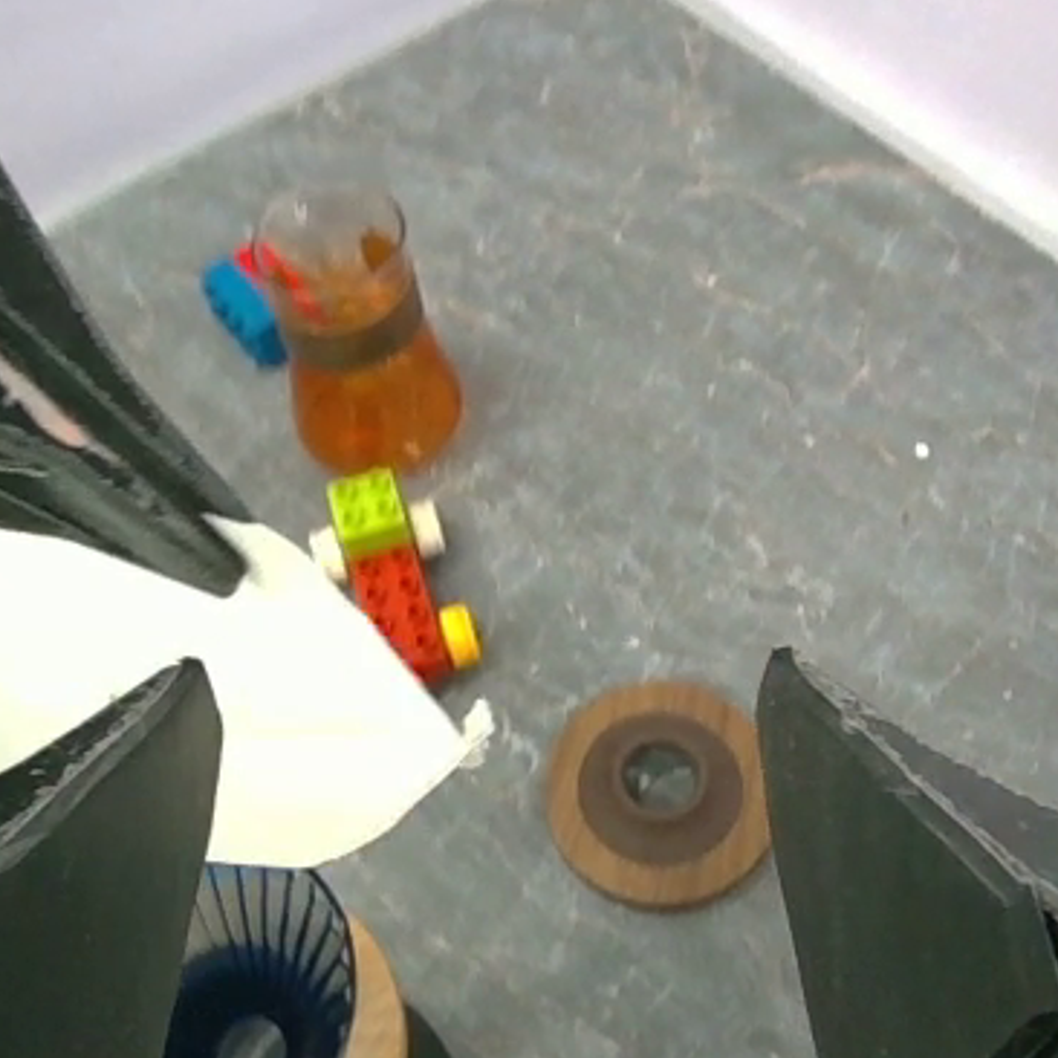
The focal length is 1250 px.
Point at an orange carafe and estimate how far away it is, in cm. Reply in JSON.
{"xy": [374, 371], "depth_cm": 60.5}
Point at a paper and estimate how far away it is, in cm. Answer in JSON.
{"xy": [59, 622], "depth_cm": 20.8}
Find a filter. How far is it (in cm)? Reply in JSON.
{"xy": [264, 1007], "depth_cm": 37.9}
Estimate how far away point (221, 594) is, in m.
0.200
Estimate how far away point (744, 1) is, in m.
0.820
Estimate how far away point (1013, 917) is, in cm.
7.6
